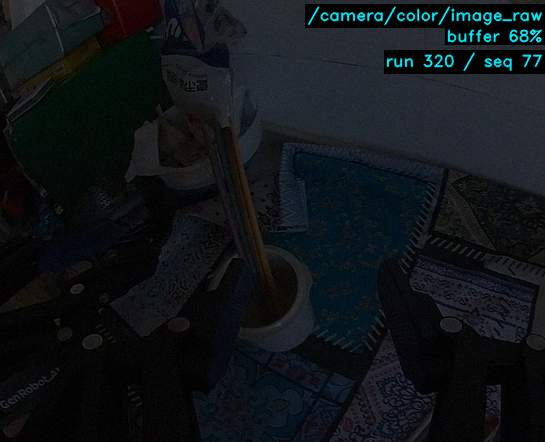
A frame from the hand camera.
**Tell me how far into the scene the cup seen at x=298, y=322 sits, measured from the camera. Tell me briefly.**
Roughly 25.3 centimetres.

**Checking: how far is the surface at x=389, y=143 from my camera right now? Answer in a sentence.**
That's 36.8 centimetres.

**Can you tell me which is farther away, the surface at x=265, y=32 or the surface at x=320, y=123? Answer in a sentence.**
My answer is the surface at x=320, y=123.

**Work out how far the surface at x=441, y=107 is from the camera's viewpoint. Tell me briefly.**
Somewhere near 27.9 centimetres.

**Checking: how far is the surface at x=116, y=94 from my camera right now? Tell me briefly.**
Roughly 40.0 centimetres.

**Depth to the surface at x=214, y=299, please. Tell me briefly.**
9.5 centimetres, roughly.

